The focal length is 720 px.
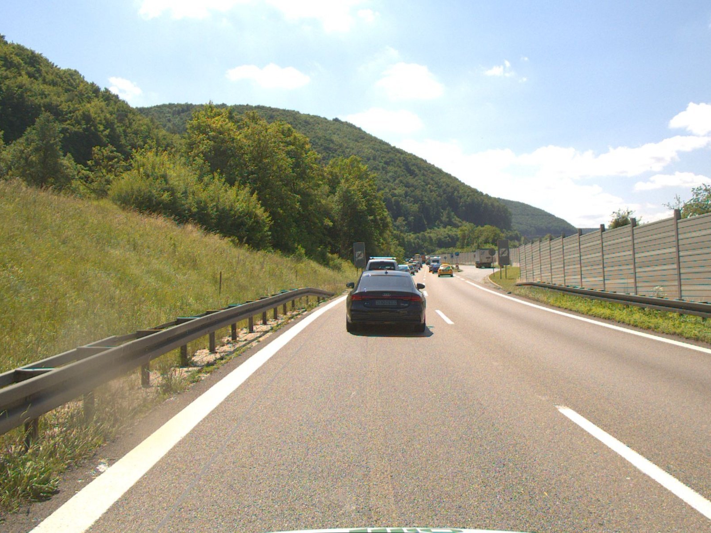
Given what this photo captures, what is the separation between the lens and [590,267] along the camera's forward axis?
32.4m

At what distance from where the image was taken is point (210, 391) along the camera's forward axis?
879 cm

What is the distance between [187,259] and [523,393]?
21.7 metres

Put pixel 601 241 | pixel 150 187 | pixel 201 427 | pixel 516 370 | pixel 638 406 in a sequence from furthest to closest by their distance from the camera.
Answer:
1. pixel 150 187
2. pixel 601 241
3. pixel 516 370
4. pixel 638 406
5. pixel 201 427

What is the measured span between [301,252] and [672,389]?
5866 cm

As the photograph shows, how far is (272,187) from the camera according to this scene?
212ft

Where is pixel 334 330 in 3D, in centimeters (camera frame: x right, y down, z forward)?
(-50, 147, 1722)

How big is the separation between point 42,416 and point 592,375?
7832 millimetres

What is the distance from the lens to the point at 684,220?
2177cm

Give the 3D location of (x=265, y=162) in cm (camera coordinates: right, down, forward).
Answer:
(-800, -879, 6356)

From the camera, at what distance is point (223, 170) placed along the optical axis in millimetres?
66562

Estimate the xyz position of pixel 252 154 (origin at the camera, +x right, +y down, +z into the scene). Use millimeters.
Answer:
(-9781, -10079, 68050)

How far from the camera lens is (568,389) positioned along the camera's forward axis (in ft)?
30.3

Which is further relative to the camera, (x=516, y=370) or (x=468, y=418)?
(x=516, y=370)

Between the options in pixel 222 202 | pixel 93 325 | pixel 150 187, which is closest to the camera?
pixel 93 325

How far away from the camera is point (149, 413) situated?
747 centimetres

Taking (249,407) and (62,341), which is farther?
(62,341)

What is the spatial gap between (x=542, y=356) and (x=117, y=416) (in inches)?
315

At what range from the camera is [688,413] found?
7669 millimetres

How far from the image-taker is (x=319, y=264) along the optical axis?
229ft

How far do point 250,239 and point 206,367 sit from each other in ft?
153

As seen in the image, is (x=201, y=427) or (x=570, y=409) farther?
(x=570, y=409)

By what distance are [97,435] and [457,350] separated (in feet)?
27.7
